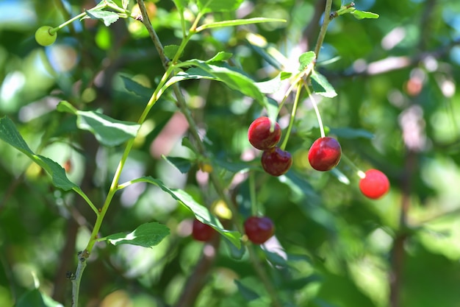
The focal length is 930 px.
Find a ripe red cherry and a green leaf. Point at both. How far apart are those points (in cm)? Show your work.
Ripe red cherry: at (325, 154), depth ≈ 46.0 cm
Green leaf: at (196, 210), depth ≈ 45.8 cm
Gap across the image ≈ 7.0 cm
Depth gap = 46.0 − 45.8 = 0.2 cm
Straight-line distance = √(gap across the image² + depth gap²) = √(7.0² + 0.2²) = 7.0 cm
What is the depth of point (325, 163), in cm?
46.0
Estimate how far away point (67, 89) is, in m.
0.630
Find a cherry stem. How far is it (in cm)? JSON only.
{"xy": [292, 115], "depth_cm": 47.1}
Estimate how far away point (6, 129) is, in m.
0.433
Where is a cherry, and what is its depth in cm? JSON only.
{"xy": [264, 133], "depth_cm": 45.3}
